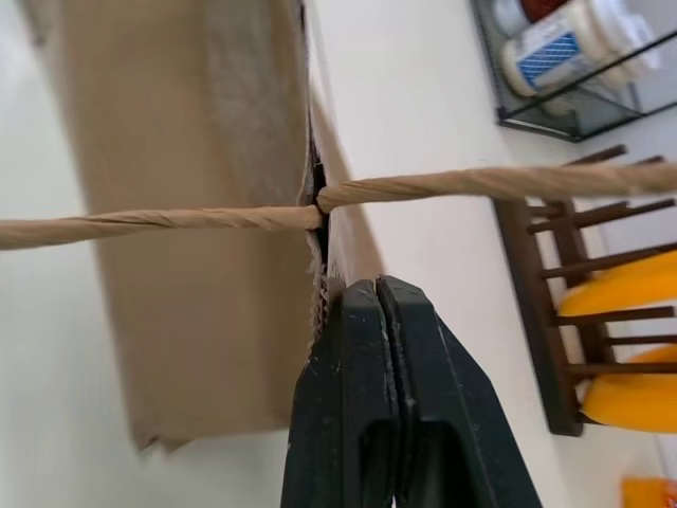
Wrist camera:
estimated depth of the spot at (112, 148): 14.6 cm
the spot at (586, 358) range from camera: 37.6 cm
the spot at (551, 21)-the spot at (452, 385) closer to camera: the spot at (452, 385)
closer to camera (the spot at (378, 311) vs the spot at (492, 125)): the spot at (378, 311)
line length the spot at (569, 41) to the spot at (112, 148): 37.9 cm
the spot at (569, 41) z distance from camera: 35.4 cm
